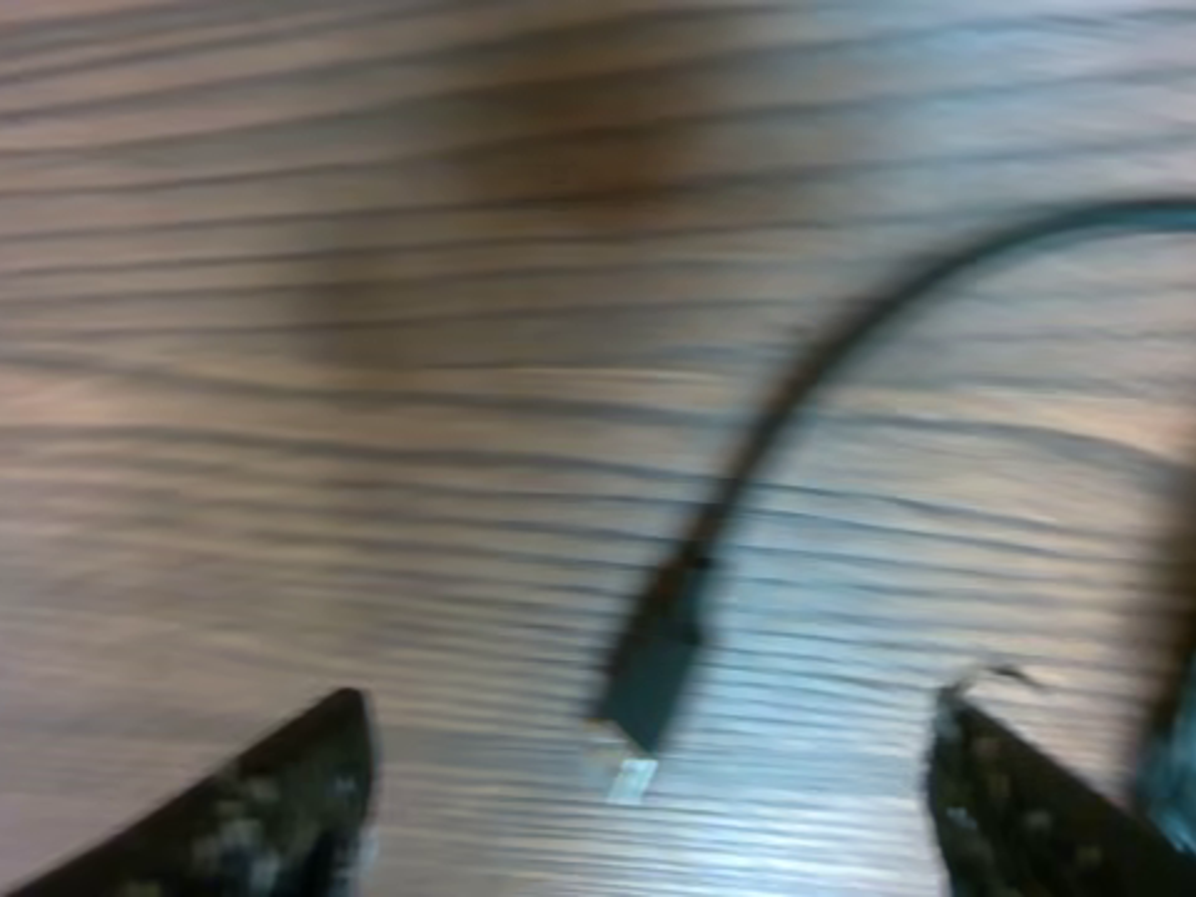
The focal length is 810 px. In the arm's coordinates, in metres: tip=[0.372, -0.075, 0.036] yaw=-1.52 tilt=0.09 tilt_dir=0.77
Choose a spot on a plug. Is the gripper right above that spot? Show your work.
Plug: pixel (661, 646)
Where the gripper would land: (671, 554)
Gap right in the image ≈ -0.002 m
Gap up in the image ≈ -0.020 m
Image right, in the arm's axes = (cos(yaw), sin(yaw)) = (cos(-1.52), sin(-1.52)) = (0.051, -0.999)
Image up, in the arm's axes = (-sin(yaw), cos(yaw)) = (0.999, 0.051)
Move = gap right * image right + gap up * image up = -0.002 * (0.051, -0.999) + (-0.020) * (0.999, 0.051) = (-0.020, 0.001) m
Goal = tip + move = (0.372, -0.075) + (-0.020, 0.001) = (0.352, -0.074) m
Distance to move = sqrt((-0.020)^2 + 0.001^2) = 0.02002 m
Lined up (within 0.02 m)? 0.02002 >= 0.02, so no
